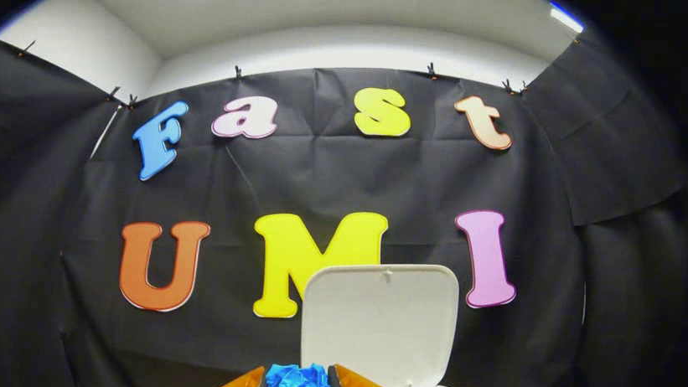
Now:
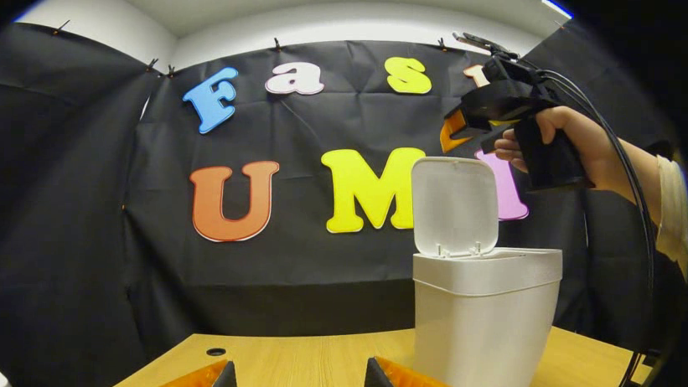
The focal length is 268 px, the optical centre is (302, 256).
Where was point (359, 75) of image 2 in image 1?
[321, 113]
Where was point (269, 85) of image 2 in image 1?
[215, 126]
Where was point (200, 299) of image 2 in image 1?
[123, 360]
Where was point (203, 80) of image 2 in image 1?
[154, 116]
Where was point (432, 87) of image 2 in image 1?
[412, 127]
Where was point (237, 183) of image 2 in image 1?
[165, 245]
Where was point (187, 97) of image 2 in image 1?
[136, 135]
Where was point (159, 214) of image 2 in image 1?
[91, 267]
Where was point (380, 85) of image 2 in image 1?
[345, 125]
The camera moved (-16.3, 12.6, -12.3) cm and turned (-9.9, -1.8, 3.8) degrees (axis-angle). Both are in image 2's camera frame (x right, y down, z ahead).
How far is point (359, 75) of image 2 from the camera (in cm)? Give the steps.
Match in image 1: (321, 113)
Lens distortion: too large to triangulate
Estimated depth ≈ 76.4 cm
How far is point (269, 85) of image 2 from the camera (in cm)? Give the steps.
Match in image 1: (215, 126)
Lens distortion: too large to triangulate
Estimated depth ≈ 79.6 cm
